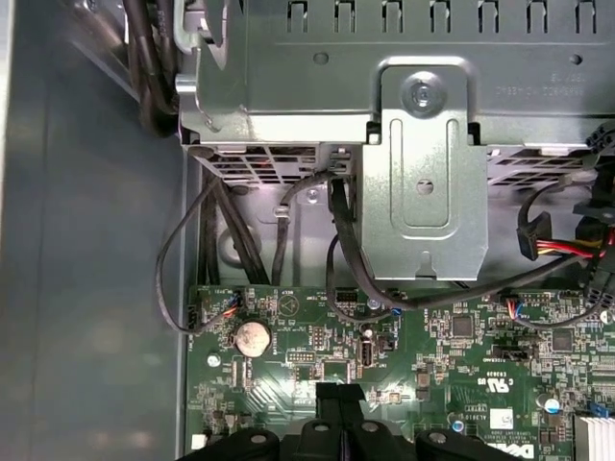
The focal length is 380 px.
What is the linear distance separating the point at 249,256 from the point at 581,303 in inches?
7.89

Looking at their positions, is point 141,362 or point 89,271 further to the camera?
point 141,362

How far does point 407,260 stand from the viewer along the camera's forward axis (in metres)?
0.145

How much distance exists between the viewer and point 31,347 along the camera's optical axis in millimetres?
106

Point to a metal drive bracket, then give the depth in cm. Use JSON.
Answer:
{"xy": [423, 173], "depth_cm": 14.6}

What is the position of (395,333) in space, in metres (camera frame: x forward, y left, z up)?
(0.224, -0.052, -0.058)

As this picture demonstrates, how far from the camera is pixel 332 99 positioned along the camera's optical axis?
15.0cm

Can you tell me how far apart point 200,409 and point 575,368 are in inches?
8.71

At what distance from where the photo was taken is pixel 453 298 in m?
0.216

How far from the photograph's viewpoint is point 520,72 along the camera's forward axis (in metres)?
0.148

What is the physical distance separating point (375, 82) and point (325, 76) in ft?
0.065

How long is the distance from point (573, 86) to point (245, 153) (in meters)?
0.135

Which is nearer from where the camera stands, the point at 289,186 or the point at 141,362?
the point at 141,362

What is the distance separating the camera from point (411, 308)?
0.206 m

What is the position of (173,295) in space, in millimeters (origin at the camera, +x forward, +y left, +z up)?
(212, 75, -33)

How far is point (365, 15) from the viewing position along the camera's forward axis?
15.0cm

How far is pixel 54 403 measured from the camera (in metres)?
0.116

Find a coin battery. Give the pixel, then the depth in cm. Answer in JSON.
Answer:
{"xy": [252, 336], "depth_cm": 22.0}

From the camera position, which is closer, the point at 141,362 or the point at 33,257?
the point at 33,257
